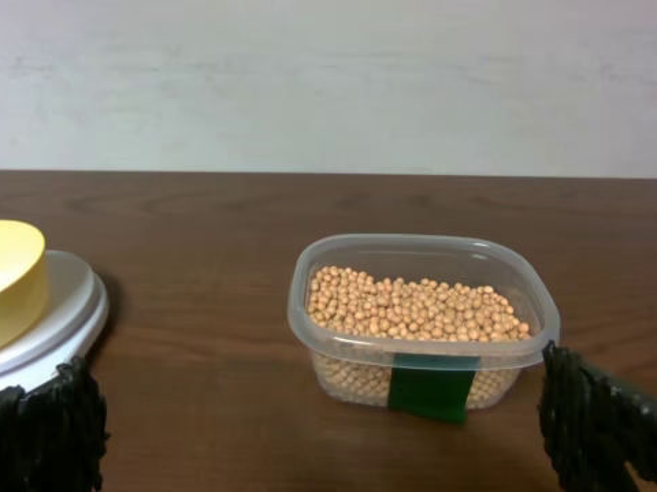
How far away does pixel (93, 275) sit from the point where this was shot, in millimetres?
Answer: 351 millimetres
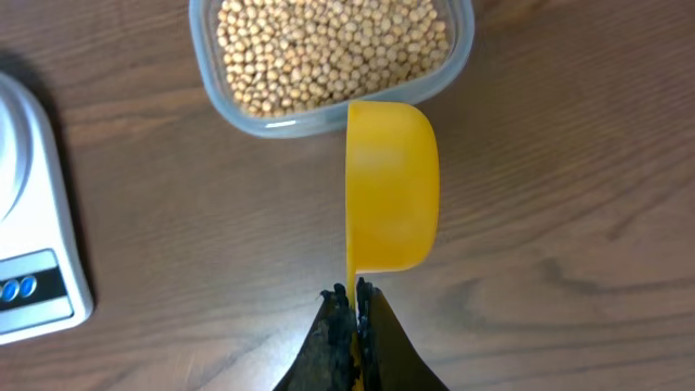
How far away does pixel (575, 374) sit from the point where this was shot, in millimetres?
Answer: 250 millimetres
